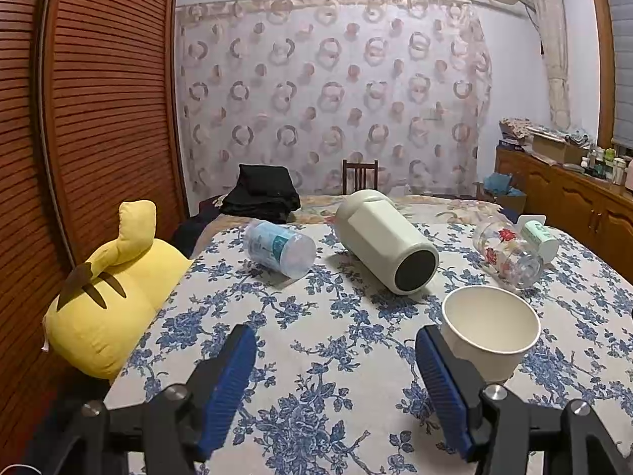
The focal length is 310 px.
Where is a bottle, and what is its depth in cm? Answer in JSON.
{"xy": [281, 249], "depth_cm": 35.3}
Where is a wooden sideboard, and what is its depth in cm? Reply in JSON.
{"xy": [570, 192], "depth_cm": 134.7}
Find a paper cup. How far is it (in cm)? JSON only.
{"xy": [489, 326], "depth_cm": 20.1}
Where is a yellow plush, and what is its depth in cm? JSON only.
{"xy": [113, 294], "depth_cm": 48.9}
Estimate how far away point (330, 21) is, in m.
1.684
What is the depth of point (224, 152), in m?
2.049
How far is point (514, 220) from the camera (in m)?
1.279
